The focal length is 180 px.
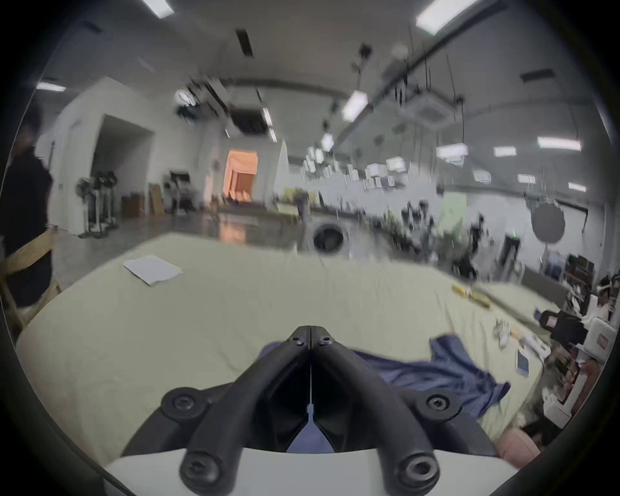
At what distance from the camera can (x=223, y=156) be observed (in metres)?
5.796

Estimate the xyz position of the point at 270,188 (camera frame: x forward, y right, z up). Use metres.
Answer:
(6.411, -1.474, 2.215)

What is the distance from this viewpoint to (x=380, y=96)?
2961 millimetres

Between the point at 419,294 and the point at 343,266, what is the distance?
1.423 feet

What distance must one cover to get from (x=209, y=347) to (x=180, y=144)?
6554 mm

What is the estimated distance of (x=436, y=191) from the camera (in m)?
6.287

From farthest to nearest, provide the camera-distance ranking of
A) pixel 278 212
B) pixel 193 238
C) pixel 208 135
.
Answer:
pixel 208 135 > pixel 278 212 > pixel 193 238

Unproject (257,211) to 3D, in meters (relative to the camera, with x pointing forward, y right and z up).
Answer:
(1.713, -0.519, 0.366)

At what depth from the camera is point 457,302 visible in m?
0.713

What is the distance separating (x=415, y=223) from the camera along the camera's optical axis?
4.650 metres

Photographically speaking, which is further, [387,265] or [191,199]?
[191,199]

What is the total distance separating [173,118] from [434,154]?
31.470 feet

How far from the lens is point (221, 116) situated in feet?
15.860

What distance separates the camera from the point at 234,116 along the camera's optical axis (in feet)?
14.320

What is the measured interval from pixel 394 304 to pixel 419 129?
9.088 metres

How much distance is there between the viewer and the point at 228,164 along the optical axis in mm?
5960

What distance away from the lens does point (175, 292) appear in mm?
448

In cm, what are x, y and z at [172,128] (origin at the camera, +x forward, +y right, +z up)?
(357.0, -406.2, 354.5)

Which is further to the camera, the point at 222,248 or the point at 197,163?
the point at 197,163

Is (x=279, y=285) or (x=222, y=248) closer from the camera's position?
(x=279, y=285)

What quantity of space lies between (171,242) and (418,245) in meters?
5.411

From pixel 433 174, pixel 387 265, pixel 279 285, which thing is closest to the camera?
pixel 279 285

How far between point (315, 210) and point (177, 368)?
187.8 cm
